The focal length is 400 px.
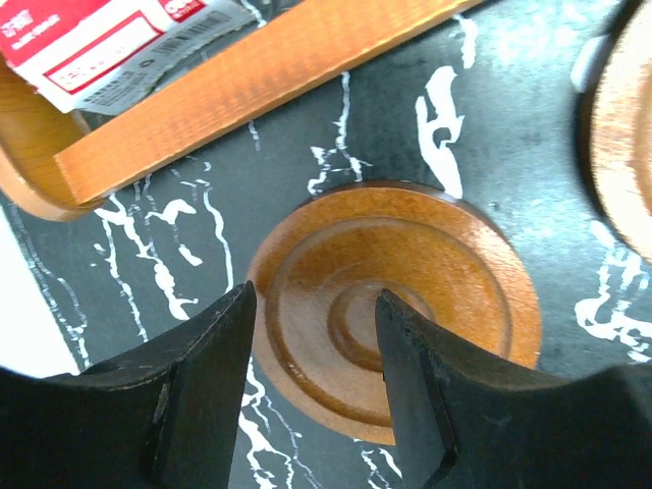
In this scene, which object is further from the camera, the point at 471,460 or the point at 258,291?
the point at 258,291

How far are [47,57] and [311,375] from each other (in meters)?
0.145

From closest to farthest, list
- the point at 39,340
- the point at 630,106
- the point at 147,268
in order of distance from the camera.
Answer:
the point at 630,106 < the point at 147,268 < the point at 39,340

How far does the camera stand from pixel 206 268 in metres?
0.173

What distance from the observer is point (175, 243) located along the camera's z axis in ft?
0.566

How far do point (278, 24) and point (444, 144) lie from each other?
6.3 cm

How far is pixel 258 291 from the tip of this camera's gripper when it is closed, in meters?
0.025

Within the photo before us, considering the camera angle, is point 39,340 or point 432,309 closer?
point 432,309

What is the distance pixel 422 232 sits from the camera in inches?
5.27

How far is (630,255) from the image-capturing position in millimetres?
128

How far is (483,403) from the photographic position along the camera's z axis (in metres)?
0.052

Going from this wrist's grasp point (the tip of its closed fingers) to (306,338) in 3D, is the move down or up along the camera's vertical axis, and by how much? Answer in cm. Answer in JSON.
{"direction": "down", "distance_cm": 1.9}

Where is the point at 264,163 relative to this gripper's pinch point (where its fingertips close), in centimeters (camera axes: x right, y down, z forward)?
(-1.8, -5.0, 0.0)

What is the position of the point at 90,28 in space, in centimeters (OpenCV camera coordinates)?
(-6.5, -6.2, 11.2)

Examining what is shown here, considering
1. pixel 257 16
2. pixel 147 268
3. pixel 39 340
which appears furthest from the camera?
pixel 39 340

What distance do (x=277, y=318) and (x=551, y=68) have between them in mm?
127

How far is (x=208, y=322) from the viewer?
0.345 feet

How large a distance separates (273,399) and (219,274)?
0.067 metres

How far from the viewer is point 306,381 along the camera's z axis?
6.70 inches

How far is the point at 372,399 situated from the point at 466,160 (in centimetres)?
10.1

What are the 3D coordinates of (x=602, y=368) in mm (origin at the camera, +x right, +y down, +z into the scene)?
(103, 44, 143)

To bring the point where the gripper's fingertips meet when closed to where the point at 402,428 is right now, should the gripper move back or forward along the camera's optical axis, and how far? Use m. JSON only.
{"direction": "back", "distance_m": 0.048}

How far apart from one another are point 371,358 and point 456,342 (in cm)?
7.2

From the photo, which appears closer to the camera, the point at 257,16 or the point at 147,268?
the point at 257,16

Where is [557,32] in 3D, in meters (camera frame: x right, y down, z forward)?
(0.068, -0.061, 0.113)

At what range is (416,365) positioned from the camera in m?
0.087

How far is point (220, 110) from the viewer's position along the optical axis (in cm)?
12.1
